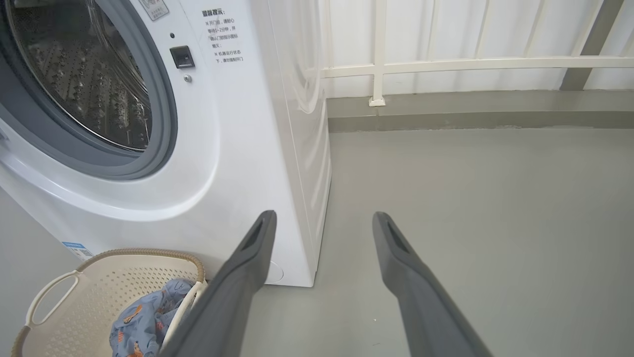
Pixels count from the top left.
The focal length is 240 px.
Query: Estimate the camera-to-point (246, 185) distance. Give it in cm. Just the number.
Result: 33
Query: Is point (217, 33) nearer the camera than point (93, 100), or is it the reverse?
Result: point (217, 33)
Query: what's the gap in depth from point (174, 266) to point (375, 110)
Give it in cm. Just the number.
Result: 56
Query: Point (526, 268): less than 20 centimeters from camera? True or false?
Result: False.
